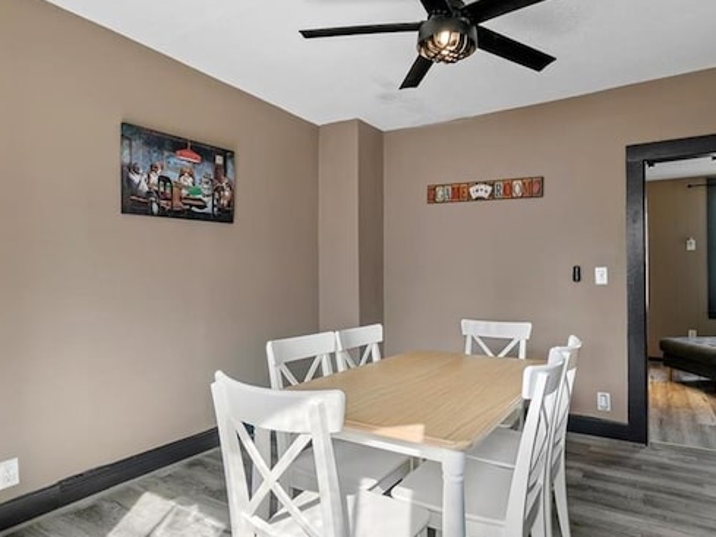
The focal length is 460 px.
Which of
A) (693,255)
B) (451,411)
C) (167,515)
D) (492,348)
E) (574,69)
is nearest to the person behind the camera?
(451,411)

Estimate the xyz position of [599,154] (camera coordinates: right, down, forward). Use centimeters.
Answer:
(173, -81, 324)

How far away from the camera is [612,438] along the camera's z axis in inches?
123

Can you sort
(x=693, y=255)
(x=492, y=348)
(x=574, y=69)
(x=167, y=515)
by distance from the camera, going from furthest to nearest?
1. (x=693, y=255)
2. (x=492, y=348)
3. (x=574, y=69)
4. (x=167, y=515)

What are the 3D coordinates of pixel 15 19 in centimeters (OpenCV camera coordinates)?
(-158, -115, 224)

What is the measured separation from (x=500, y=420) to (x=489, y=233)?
2.41m

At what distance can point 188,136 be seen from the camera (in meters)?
3.00

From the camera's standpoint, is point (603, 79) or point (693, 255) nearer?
point (603, 79)

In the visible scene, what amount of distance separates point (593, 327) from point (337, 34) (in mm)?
2613

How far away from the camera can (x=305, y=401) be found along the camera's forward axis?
1.05 m

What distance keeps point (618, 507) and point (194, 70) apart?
11.4 ft

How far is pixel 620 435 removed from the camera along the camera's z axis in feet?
10.2

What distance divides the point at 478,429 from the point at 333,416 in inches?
22.2

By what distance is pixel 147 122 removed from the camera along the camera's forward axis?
109 inches

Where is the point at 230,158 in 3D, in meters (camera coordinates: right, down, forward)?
(-0.87, -0.76, 3.26)

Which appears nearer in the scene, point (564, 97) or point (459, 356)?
point (459, 356)

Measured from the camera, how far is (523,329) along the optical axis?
2756mm

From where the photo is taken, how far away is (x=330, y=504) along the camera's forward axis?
1.09m

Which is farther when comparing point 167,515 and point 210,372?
point 210,372

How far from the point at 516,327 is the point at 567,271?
892 millimetres

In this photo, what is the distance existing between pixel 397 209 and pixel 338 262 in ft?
2.38

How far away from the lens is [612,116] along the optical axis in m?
3.20

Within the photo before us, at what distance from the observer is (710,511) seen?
2.17 meters
